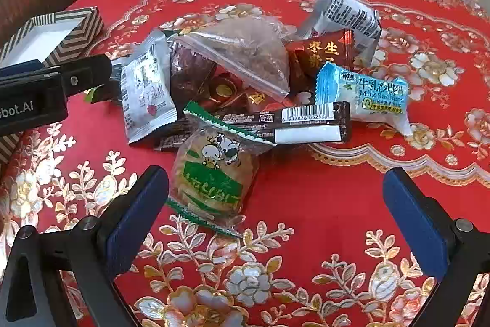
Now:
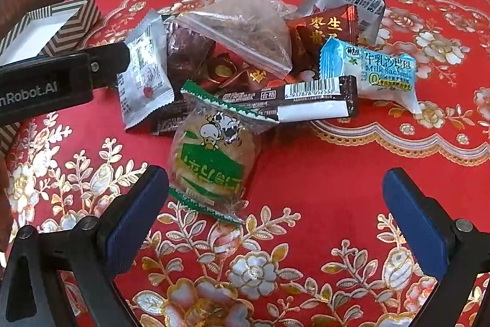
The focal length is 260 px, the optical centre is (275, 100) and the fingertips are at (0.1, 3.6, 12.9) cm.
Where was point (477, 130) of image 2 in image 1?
[466, 151]
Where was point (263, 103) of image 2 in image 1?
[261, 125]
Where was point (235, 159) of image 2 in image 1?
[235, 179]
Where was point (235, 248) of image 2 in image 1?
[232, 259]
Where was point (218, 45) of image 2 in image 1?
[219, 66]
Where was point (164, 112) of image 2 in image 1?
[167, 130]
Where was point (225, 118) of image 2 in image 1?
[226, 140]
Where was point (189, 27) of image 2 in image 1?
[192, 48]
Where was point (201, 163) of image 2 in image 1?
[202, 180]
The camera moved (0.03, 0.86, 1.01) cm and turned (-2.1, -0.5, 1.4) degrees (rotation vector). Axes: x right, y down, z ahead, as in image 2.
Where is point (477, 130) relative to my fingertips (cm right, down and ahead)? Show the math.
Same point in image 1: (466, 151)
Lens distortion: too large to triangulate
Depth by eye ≈ 16.8 cm
Right of the camera ≈ 16.9 cm
Down from the camera ≈ 2.6 cm
Offset = (right, down, depth) − fingertips = (16.9, 2.6, 16.8) − (0.1, 3.6, 12.9) = (16.8, -1.0, 3.9) cm
If I closed now, would that point be between the fingertips? no
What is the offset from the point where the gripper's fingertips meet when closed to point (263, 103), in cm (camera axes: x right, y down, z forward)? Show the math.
Same point in image 1: (261, 125)
Lens distortion: small
Corrected for the turn = (261, 125) rotated by (2.1, 0.5, -1.4) degrees = (264, 116)
Disparity in y = 116 − 103 = 13 px
Pixels from centre = 116 − 100 = 16 px
Depth = (focal length × move down − pixels from centre × move ahead) / disparity = (260 × 0.86 − 16 × 1.01) / 13 = (223.6 − 16.16) / 13 = 207.44 / 13 = 16.0 cm
Right of the camera = (x − centre x) × depth / focal length = (263 − 275) × 16.0 / 260 = -0.7 cm
Down from the camera = (y − centre y) × depth / focal length = (103 − 100) × 16.0 / 260 = 0.2 cm
Offset = (right, down, depth) − fingertips = (-0.7, 0.2, 16.0) − (0.1, 3.6, 12.9) = (-0.8, -3.4, 3.1) cm
If I closed now, would that point be between the fingertips? no
